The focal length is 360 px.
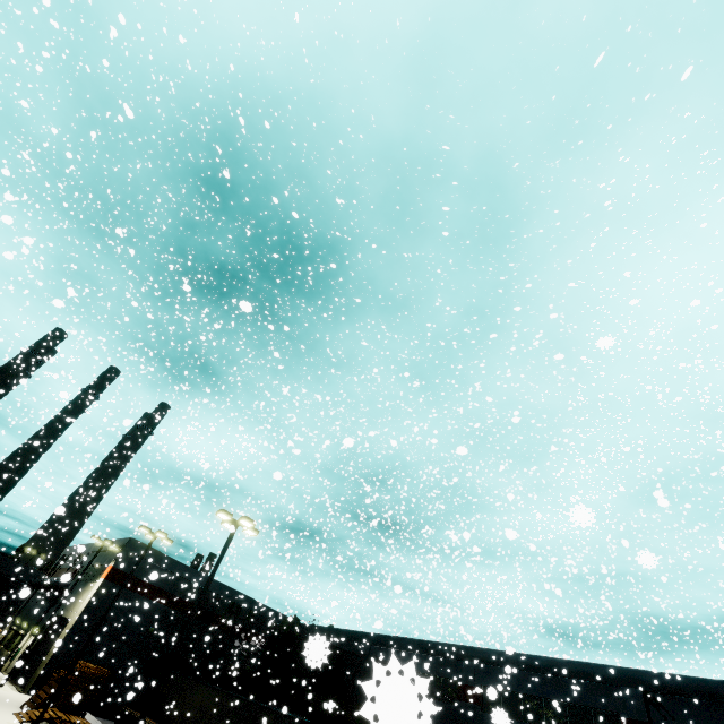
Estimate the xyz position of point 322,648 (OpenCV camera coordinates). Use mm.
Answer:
(-263, 1929, 2436)

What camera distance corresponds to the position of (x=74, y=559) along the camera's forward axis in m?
41.2

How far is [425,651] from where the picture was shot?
31.3 meters

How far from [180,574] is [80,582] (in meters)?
9.34

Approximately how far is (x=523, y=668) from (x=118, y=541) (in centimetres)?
3630

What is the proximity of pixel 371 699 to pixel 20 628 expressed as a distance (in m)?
37.4

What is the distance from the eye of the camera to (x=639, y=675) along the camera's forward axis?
73.3 ft

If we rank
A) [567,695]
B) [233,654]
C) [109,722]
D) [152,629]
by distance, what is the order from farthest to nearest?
[233,654], [152,629], [109,722], [567,695]

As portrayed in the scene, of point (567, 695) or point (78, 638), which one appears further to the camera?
point (78, 638)

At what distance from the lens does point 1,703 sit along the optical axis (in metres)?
21.1

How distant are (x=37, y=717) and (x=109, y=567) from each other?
1403 cm

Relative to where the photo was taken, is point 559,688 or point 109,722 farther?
point 109,722

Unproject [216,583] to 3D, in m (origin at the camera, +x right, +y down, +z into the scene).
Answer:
(-14.82, 22.55, 36.91)

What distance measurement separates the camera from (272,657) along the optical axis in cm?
2791

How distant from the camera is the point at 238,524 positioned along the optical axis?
18.8 m

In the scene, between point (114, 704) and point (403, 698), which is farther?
point (114, 704)

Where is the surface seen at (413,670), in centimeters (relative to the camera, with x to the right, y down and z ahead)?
(14, 82, 96)

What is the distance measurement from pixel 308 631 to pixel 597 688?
95.0 feet

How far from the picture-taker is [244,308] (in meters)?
3.38

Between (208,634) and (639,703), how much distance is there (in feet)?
113

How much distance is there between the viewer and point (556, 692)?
961 inches

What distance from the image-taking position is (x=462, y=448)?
19.5 ft

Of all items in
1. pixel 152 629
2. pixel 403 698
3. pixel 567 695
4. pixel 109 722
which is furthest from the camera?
pixel 152 629
